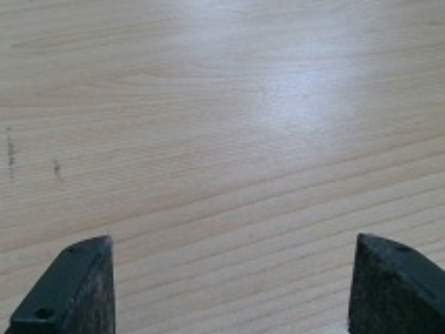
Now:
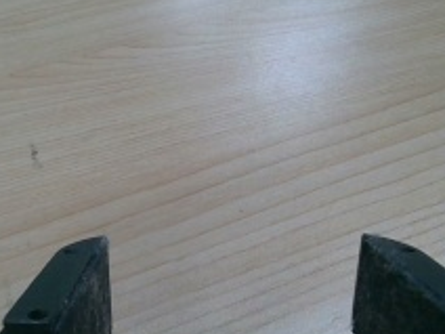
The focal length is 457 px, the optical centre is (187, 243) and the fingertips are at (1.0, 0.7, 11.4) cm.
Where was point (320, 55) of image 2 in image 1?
[331, 95]
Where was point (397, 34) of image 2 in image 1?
[404, 80]
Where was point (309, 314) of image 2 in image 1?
out of view
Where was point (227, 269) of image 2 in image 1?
[235, 290]
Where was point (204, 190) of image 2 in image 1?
[217, 214]
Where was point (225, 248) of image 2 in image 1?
[234, 270]
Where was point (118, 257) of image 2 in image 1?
[132, 272]
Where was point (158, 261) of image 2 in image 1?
[170, 278]
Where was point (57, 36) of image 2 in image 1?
[84, 60]
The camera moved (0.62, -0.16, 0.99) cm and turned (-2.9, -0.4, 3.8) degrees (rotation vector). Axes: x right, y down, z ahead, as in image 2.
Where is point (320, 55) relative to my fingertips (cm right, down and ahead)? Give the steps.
In image 1: (331, 95)
Lens distortion: small
With the camera's turn undone = (331, 95) rotated by (2.9, 0.4, -3.8) degrees = (326, 59)
Shift in x = 326 - 320 = 6 px, too small to triangulate
Estimated depth: about 24.2 cm
Right of the camera = (x - centre x) * depth / focal length = (320 - 187) * 24.2 / 457 = 7.0 cm
Down from the camera = (y - centre y) * depth / focal length = (55 - 243) * 24.2 / 457 = -10.0 cm
From the fingertips = (right, down, depth) - fingertips = (7.0, -10.0, 24.2) - (1.0, 0.7, 11.4) = (6.0, -10.7, 12.8) cm
Is that point where the fingertips would close? no
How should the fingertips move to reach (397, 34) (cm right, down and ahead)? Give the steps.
In image 1: (404, 80)
Lens distortion: small
With the camera's turn undone = (404, 80) rotated by (2.9, 0.4, -3.8) degrees = (400, 38)
Shift in y = 38 - 34 = 4 px, too small to triangulate
Estimated depth: about 25.0 cm
Right of the camera: about 11.6 cm
Down from the camera: about -11.6 cm
From the fingertips = (right, down, depth) - fingertips = (11.6, -11.6, 25.0) - (1.0, 0.7, 11.4) = (10.6, -12.3, 13.6) cm
Is that point where the fingertips would close? no
